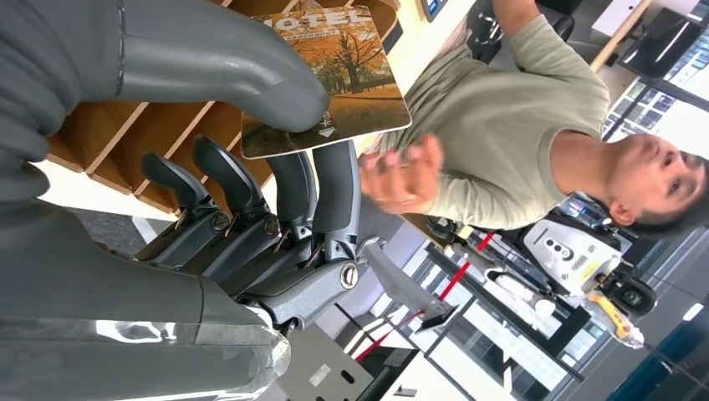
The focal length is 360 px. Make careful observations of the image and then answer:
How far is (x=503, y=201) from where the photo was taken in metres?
0.698

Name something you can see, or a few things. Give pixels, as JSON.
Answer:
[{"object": "hotel card", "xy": [326, 79]}]

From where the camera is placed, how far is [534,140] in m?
0.683
